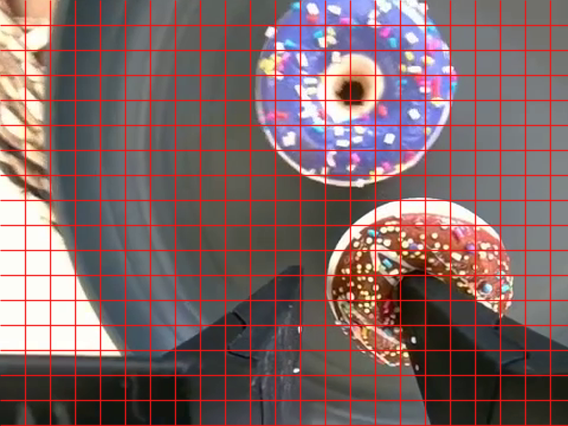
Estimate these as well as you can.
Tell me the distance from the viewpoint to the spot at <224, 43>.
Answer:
approx. 3.9 inches
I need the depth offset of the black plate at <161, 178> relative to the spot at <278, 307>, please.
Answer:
approx. 1.0 inches
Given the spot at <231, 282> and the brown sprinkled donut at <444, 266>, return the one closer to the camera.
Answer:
the brown sprinkled donut at <444, 266>
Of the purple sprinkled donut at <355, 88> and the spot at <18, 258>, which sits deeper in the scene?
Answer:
the spot at <18, 258>
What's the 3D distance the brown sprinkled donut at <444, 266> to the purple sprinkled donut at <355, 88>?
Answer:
approx. 1.9 inches
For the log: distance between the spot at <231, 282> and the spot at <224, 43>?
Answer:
approx. 2.5 inches
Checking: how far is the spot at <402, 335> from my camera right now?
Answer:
approx. 3.7 inches
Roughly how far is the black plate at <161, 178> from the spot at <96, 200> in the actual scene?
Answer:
approx. 0.6 inches
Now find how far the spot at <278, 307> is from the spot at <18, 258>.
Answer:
approx. 4.2 inches
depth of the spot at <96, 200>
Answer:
approx. 3.8 inches
